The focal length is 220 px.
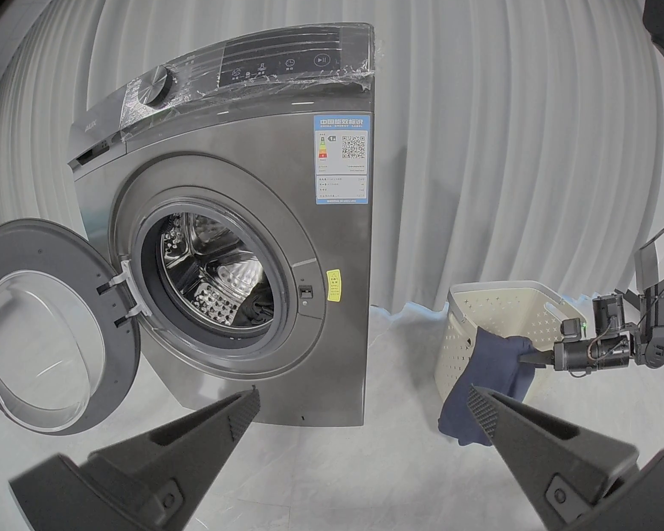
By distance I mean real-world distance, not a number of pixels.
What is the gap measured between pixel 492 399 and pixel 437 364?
0.678m

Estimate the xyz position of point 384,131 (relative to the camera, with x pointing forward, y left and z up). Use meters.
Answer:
(0.736, -0.181, 0.500)

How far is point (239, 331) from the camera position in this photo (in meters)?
0.494

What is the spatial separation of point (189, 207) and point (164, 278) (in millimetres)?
246

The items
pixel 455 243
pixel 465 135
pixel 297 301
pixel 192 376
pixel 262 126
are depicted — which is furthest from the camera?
pixel 455 243

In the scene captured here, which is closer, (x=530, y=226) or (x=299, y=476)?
(x=299, y=476)

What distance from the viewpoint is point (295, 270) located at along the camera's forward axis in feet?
1.110

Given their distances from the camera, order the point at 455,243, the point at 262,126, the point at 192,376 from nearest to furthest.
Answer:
the point at 262,126 < the point at 192,376 < the point at 455,243

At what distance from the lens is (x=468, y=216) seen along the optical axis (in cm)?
81.8

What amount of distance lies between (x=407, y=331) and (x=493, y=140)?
0.874 metres

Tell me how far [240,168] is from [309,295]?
21.2cm

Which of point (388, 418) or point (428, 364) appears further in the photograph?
point (428, 364)

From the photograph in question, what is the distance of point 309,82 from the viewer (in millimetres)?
215

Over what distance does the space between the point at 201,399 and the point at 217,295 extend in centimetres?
32.5

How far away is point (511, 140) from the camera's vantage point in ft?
2.047

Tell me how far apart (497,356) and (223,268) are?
2.569 feet

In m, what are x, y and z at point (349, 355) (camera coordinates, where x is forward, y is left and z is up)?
(0.399, -0.031, -0.171)

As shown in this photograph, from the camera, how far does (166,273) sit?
45.1cm

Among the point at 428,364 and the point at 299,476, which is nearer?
the point at 299,476

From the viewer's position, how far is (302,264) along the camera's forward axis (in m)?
0.332

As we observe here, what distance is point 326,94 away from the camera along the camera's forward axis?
0.226 metres

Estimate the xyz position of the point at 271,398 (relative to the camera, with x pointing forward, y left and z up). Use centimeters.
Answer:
(48.5, 15.7, -32.3)

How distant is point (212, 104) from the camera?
233 mm
